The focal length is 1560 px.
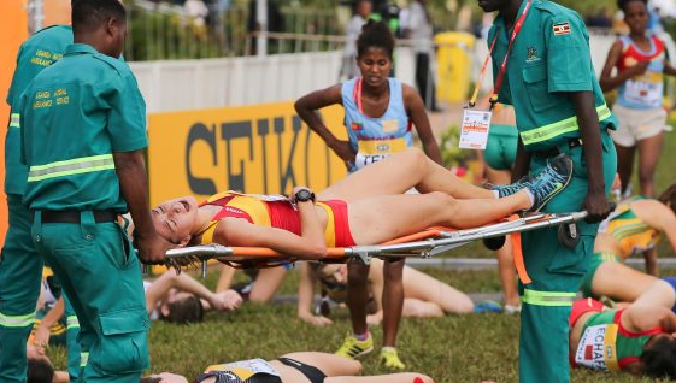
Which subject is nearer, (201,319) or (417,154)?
(417,154)

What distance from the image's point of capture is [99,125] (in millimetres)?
6295

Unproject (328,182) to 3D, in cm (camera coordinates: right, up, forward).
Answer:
(-9, 9, 1514)

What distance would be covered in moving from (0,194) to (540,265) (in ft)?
17.9

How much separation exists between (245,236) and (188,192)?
669 centimetres

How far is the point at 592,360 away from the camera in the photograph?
8.95m

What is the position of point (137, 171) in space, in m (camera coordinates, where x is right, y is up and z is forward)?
(-0.81, 0.08, 6.35)

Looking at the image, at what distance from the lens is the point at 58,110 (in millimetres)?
6275

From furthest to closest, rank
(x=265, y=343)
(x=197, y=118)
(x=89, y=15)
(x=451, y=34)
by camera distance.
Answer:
(x=451, y=34) > (x=197, y=118) > (x=265, y=343) > (x=89, y=15)

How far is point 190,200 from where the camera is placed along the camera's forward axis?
663 centimetres

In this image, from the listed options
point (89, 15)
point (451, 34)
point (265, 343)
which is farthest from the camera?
point (451, 34)

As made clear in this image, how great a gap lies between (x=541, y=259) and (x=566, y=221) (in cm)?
31

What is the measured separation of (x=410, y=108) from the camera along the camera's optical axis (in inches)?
373

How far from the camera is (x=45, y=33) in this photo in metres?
8.14

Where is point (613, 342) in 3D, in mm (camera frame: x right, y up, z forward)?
(1575, -863, 8865)

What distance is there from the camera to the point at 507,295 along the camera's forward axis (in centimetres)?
1109

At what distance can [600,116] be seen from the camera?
7.37 m

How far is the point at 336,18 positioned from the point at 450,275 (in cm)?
1652

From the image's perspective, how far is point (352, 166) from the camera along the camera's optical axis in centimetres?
965

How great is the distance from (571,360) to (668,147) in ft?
53.4

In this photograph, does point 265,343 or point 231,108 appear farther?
point 231,108

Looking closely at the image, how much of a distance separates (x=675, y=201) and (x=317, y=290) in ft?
8.91

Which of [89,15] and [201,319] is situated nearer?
[89,15]
